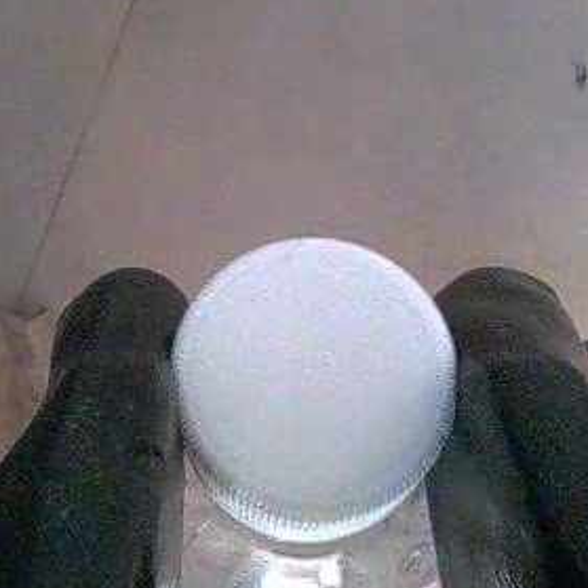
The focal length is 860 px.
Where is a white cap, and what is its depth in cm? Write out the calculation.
Position in the image: (310, 348)
Opposite edges: (315, 239), (315, 540)
Span in pixels = 540 - 239 = 301 px
Actual span ≈ 2.9 cm
Depth = focal length · actual span / span in pixels = 860 · 2.9 / 301 = 8.3 cm
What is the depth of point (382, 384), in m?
0.082
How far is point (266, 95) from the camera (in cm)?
66.1
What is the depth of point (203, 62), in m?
0.672
